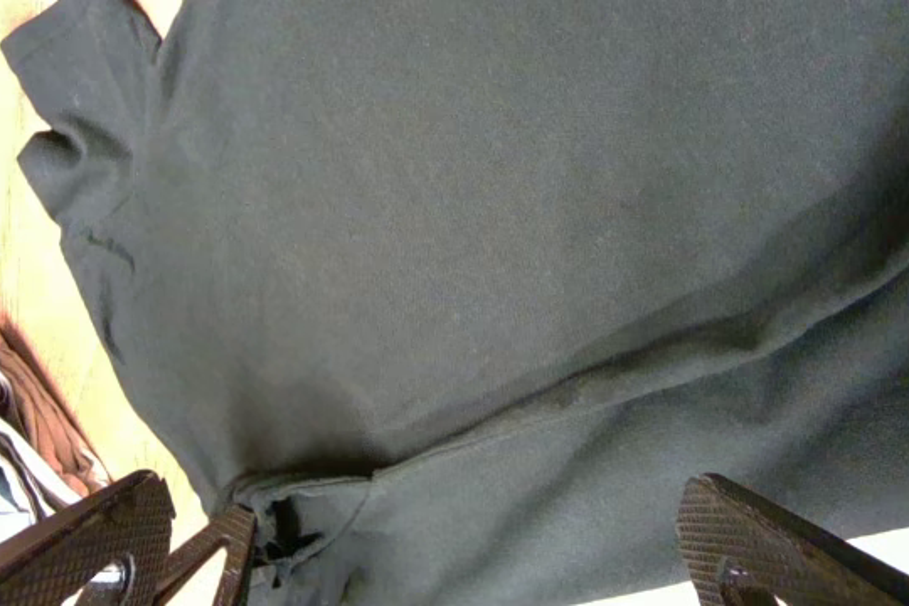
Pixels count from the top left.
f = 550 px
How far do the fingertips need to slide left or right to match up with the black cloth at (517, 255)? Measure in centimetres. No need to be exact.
right: 4
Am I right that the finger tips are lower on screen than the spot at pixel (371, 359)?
yes
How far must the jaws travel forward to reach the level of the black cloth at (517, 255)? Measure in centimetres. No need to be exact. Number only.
14
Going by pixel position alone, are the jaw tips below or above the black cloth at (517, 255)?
below
